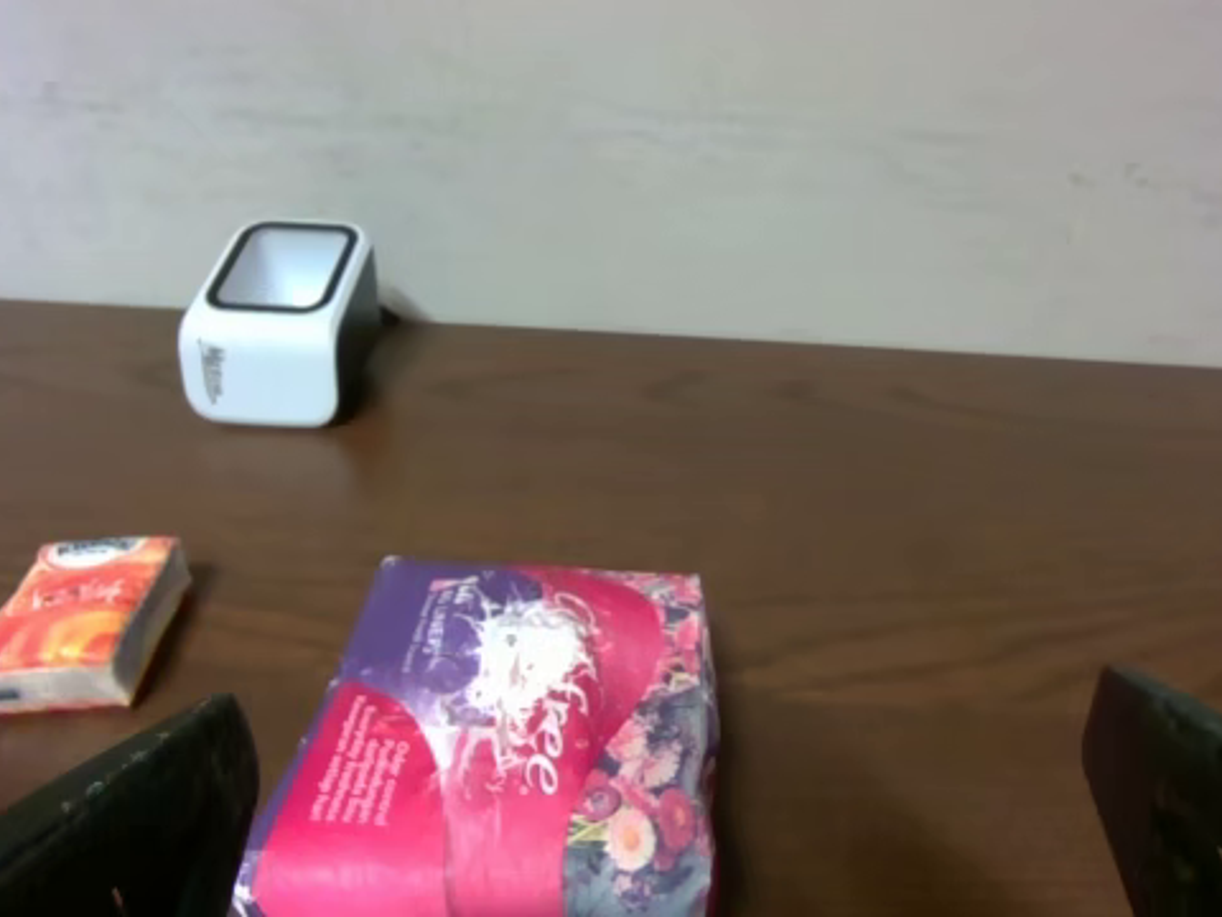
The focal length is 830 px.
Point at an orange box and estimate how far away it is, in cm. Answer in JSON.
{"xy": [57, 658], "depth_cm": 27.8}
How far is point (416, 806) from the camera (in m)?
0.209
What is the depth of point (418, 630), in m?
0.261
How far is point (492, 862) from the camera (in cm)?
20.0
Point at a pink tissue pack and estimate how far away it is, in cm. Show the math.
Position in the image: (492, 790)
Opposite edges: (306, 737), (716, 737)
Size in the image = 716 − 306 = 410 px
Actual size ≈ 11.4 cm
Depth = focal length × actual size / size in the image = 830 × 11.4 / 410 = 23.1 cm
